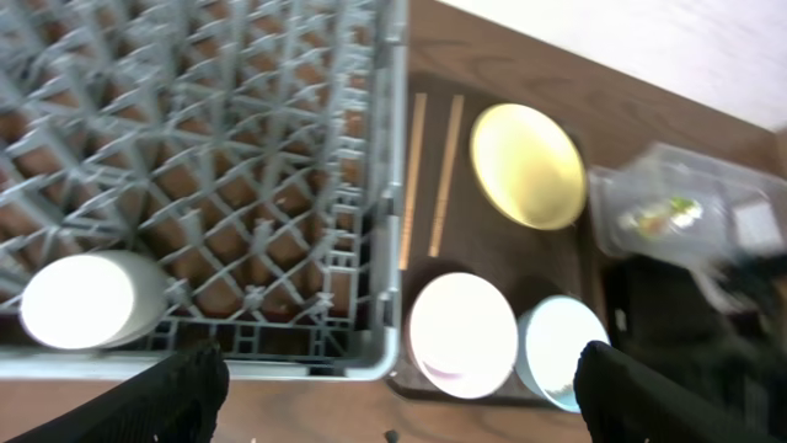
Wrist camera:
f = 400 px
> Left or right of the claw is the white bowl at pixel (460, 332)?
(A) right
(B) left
A
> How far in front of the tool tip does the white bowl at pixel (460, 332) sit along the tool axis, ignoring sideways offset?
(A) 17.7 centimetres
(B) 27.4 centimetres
B
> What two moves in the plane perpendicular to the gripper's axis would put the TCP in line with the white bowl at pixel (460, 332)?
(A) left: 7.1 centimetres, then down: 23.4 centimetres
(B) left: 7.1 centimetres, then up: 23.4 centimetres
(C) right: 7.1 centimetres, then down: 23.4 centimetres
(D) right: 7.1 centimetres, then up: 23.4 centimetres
C
